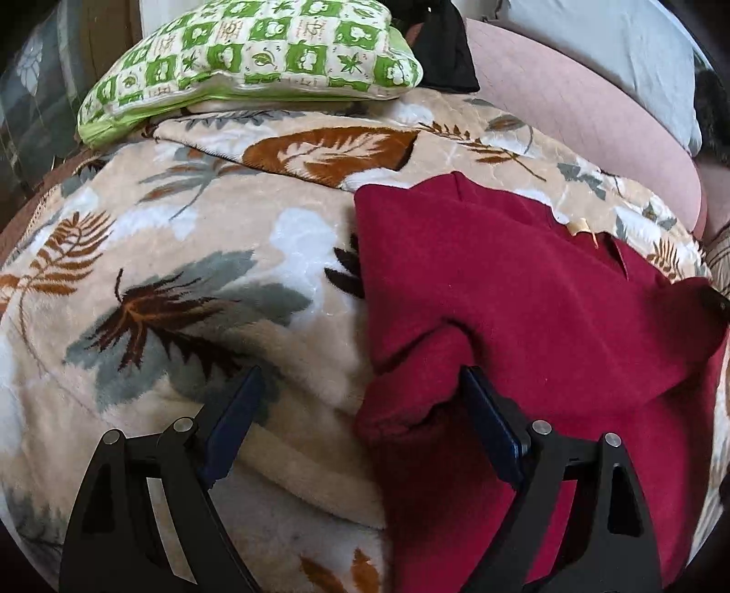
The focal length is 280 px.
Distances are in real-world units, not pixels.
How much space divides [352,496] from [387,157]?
0.255 metres

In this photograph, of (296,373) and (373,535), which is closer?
(373,535)

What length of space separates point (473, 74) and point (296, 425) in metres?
0.450

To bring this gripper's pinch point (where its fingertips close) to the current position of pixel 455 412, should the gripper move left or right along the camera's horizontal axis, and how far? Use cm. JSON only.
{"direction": "right", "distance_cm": 3.8}

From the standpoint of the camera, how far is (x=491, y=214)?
15.2 centimetres

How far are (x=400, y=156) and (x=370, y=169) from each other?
0.186ft

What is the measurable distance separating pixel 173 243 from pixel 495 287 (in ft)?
0.672

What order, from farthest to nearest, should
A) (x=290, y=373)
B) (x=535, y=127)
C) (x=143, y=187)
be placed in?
(x=535, y=127)
(x=143, y=187)
(x=290, y=373)

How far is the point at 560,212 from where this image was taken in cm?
22.8

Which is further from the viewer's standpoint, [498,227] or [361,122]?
[361,122]

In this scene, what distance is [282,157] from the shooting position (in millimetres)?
210

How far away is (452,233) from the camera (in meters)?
0.140

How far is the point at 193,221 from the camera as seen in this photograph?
0.178m

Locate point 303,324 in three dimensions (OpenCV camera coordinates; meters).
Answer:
(-0.029, 0.012, 0.139)

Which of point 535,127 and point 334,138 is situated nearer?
point 334,138

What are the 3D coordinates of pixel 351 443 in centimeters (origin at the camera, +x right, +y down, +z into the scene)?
(-0.4, 6.1, 10.9)

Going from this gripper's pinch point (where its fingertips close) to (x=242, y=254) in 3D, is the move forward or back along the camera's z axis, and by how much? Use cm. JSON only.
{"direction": "forward", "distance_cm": 3.2}

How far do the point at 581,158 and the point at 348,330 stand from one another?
457 mm

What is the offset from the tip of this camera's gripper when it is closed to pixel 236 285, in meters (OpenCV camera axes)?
(-0.070, -0.043, 0.018)

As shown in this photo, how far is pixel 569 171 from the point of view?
0.983ft

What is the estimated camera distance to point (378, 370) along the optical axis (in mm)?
117

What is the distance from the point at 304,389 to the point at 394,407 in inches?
1.74

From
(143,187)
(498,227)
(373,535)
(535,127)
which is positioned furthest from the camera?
(535,127)

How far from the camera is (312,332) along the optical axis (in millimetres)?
137

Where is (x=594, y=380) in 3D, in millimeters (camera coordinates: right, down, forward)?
(121, 42, 105)

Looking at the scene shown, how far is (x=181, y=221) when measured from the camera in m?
0.178

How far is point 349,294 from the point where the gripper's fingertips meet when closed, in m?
0.044
